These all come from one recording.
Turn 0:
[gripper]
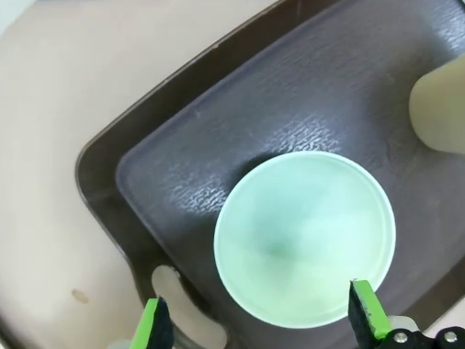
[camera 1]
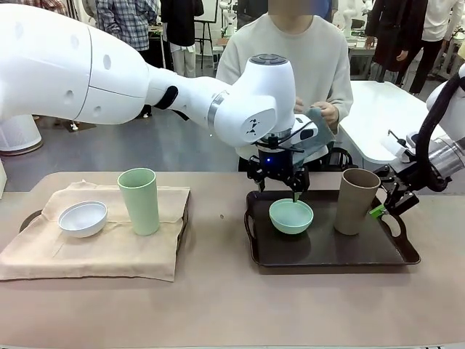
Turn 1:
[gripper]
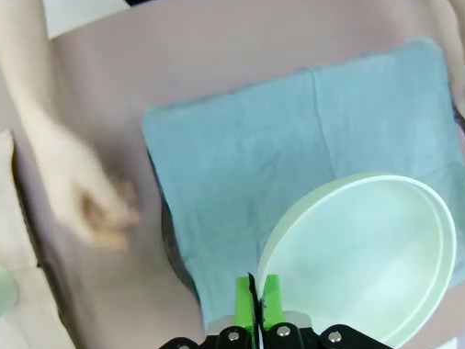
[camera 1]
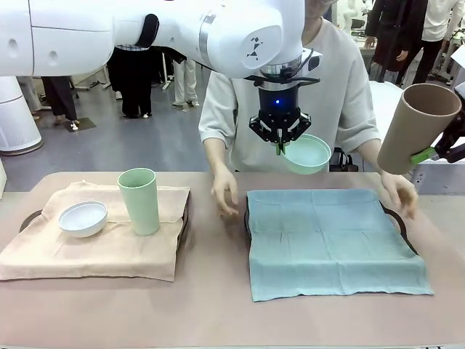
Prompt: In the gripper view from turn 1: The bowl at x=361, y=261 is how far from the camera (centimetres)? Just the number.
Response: 17

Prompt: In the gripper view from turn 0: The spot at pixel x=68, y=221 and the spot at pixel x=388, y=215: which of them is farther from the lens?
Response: spot at pixel x=68, y=221

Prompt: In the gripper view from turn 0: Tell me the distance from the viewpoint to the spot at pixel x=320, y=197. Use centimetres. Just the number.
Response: 22

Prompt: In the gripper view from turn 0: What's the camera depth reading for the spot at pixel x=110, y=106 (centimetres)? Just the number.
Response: 23

